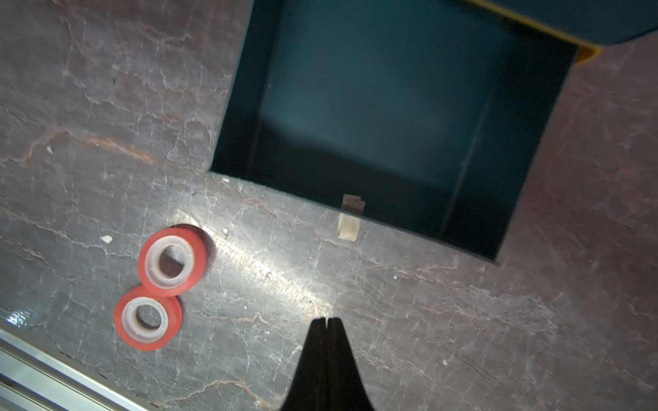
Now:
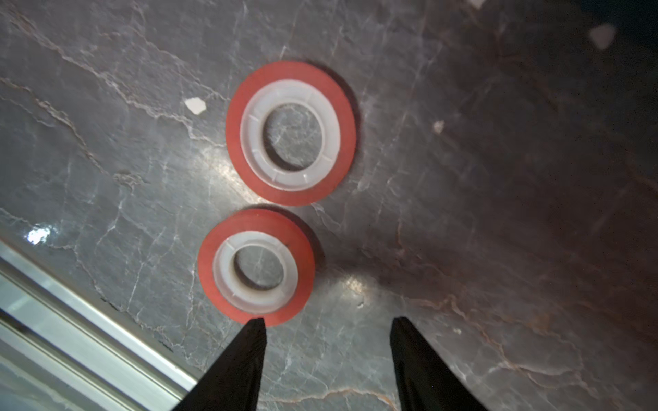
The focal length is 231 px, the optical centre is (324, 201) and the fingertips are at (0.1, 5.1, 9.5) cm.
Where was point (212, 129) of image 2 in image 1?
[117, 248]
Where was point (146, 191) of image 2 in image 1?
[84, 285]
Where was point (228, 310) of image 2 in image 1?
[134, 343]
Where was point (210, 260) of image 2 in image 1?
[120, 314]
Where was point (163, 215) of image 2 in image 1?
[94, 296]
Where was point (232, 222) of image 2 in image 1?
[132, 293]
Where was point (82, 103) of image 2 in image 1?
[48, 246]
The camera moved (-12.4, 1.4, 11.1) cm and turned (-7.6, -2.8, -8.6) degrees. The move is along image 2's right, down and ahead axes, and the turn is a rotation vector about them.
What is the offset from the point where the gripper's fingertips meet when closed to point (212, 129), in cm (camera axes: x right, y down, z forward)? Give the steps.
Match in image 1: (117, 248)
Lens distortion: small
Without the rotation = (117, 248) rotated by (7.6, 2.8, 8.6) degrees = (136, 187)
Shift in x = 136 - 212 = -76 px
Pixels from centre = 136 - 324 = -188 px
Depth = (focal length · move right - pixels from centre · move ahead) / shift = (231 · (-12.4) - (-188) · 11.1) / (-76) = (-2864.4 - (-2086.8)) / (-76) = -777.6 / (-76) = 10.2 cm
Right of the camera ≈ -4.9 cm
Down from the camera ≈ -2.9 cm
From the fingertips = (right, down, depth) - fingertips = (-4.9, -2.9, 10.2) - (0.1, 5.1, 9.5) = (-5.0, -8.0, 0.7) cm
Would the fingertips close on that exact spot? no
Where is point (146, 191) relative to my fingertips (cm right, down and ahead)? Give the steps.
Match in image 1: (84, 285)
Lens distortion: small
Without the rotation = (84, 285) rotated by (7.6, 2.8, 8.6) degrees = (106, 216)
Shift in x = 106 - 146 = -40 px
Pixels from centre = 106 - 324 = -218 px
Depth = (focal length · move right - pixels from centre · move ahead) / shift = (231 · (-12.4) - (-218) · 11.1) / (-40) = (-2864.4 - (-2419.8)) / (-40) = -444.6 / (-40) = 11.1 cm
Right of the camera = (x - centre x) · depth / focal length = (146 - 324) · 11.1 / 231 = -8.6 cm
Down from the camera = (y - centre y) · depth / focal length = (191 - 201) · 11.1 / 231 = -0.5 cm
From the fingertips = (right, down, depth) - fingertips = (-8.6, -0.5, 11.1) - (0.1, 5.1, 9.5) = (-8.7, -5.6, 1.6) cm
Would the fingertips close on that exact spot? no
